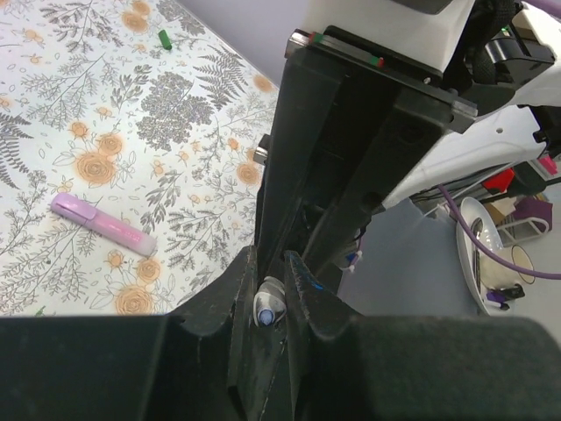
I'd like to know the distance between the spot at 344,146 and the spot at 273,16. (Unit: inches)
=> 23.2
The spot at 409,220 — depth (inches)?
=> 29.5
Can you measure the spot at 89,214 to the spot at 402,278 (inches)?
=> 21.5
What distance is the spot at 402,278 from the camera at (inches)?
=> 26.0
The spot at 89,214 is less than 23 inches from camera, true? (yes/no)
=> Yes.
